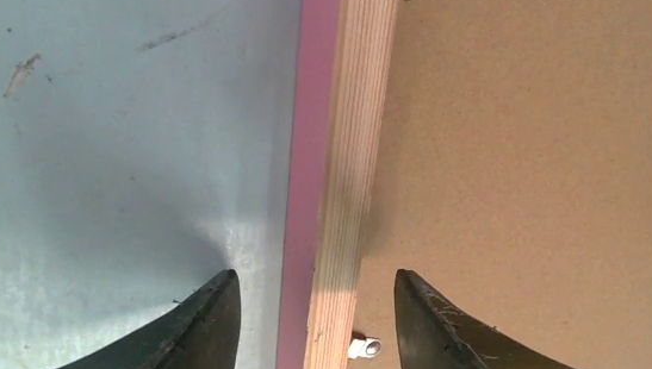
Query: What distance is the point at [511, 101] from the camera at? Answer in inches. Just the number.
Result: 6.7
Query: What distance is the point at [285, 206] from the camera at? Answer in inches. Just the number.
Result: 5.9
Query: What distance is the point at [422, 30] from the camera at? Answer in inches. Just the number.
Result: 5.8
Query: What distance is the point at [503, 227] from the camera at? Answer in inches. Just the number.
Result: 7.5
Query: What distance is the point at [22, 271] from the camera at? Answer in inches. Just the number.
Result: 4.8
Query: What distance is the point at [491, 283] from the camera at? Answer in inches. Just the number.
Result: 7.8
